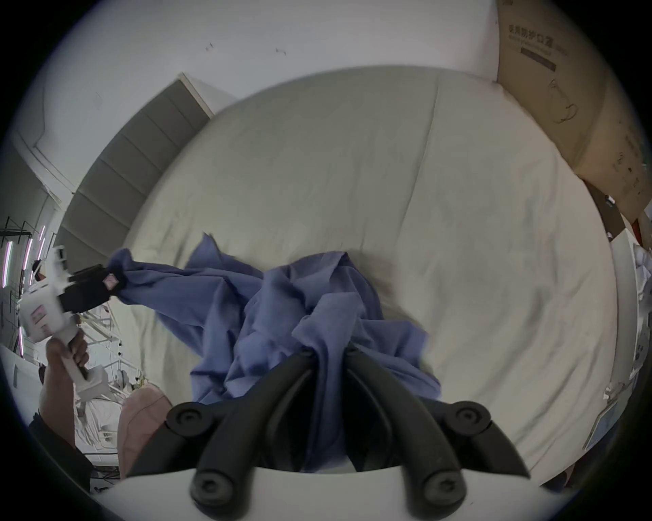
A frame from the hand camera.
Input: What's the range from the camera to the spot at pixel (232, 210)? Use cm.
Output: Around 30.0 cm.
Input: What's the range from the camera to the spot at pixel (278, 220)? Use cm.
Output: Around 25.8 cm.
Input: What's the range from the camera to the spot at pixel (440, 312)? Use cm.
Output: Around 15.9 cm.
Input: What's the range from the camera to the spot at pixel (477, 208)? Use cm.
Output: Around 18.3 cm.
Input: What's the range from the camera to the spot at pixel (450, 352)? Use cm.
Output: Around 14.2 cm.
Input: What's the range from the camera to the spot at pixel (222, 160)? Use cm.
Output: Around 40.7 cm.
